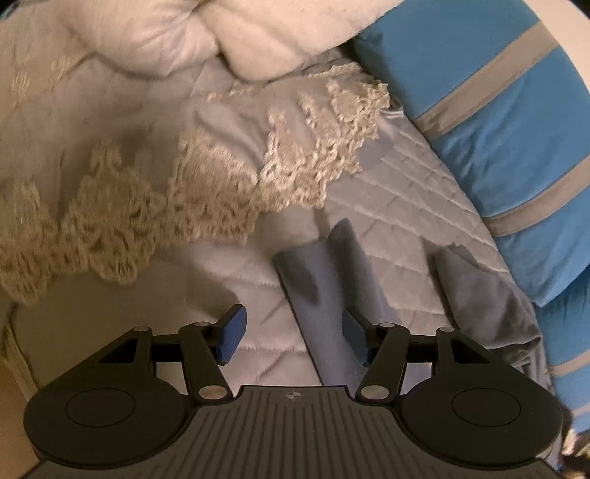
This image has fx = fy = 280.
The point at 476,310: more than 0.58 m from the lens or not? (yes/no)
no
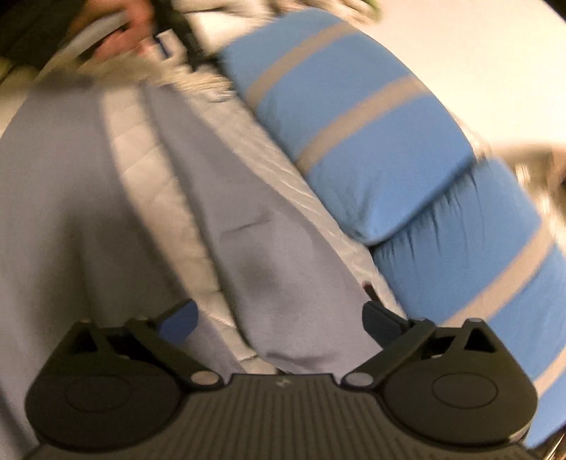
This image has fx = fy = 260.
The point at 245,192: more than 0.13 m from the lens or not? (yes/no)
yes
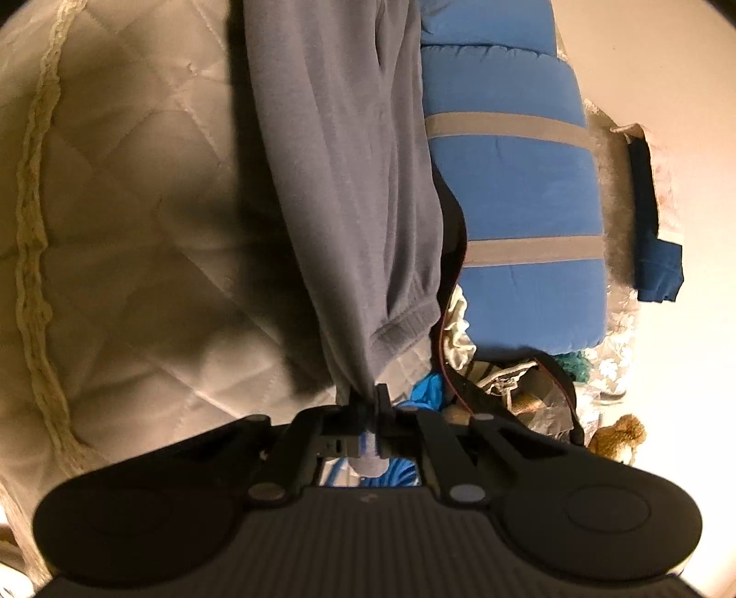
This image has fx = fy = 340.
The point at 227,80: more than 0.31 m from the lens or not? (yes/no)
no
